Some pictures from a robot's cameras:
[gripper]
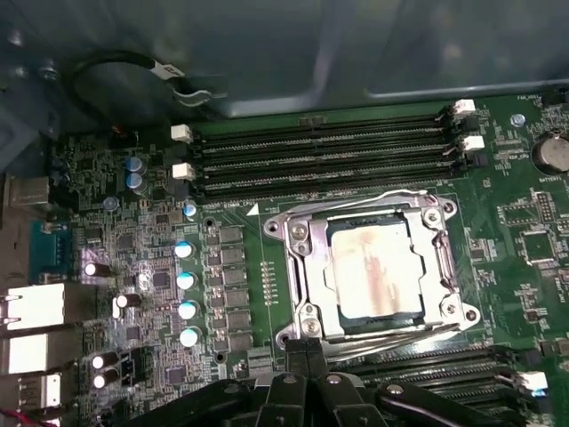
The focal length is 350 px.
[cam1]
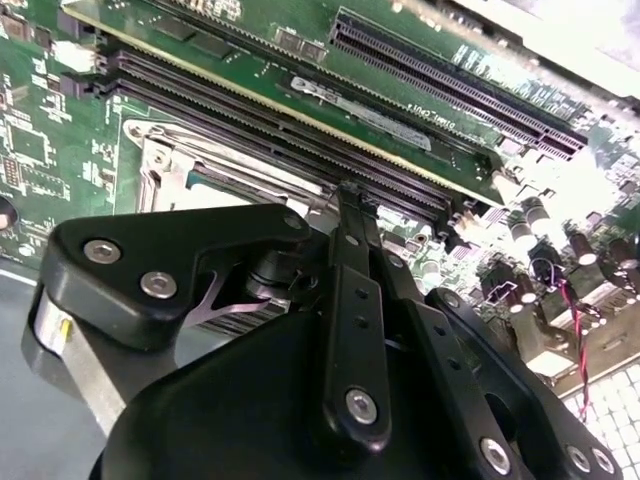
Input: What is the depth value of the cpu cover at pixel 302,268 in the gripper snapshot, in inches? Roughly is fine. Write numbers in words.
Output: Seven inches.
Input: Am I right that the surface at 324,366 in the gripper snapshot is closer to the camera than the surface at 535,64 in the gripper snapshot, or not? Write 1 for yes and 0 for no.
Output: 1
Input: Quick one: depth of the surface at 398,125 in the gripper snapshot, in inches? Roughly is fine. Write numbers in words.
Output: Eight inches.
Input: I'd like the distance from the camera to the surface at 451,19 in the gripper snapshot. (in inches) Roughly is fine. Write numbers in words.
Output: Six inches.
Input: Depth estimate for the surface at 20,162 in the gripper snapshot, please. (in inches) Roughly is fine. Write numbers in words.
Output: Six inches.
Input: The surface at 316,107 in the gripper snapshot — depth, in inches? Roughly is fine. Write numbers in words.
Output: Eight inches.
